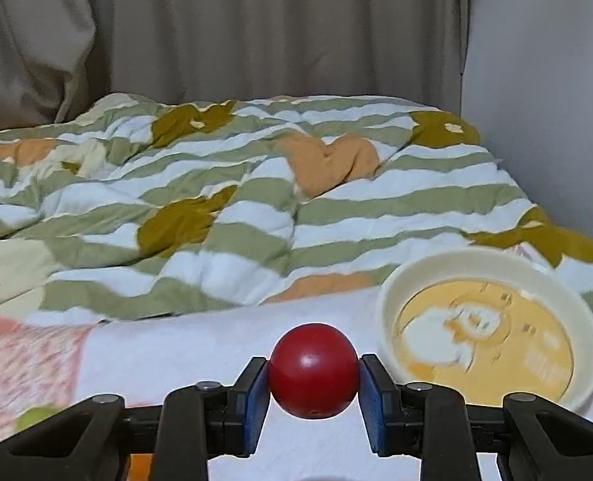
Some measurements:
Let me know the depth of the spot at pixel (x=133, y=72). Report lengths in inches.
Its depth is about 51.6 in.
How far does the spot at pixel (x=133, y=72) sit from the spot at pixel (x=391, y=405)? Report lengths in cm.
Roughly 142.1 cm.
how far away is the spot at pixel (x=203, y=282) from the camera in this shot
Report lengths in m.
It's 0.663 m away.
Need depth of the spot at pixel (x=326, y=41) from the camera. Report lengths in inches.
Maybe 53.7 in.
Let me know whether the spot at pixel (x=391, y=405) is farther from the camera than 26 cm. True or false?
False.
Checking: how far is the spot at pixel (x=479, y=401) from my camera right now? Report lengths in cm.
Maybe 32.8 cm.
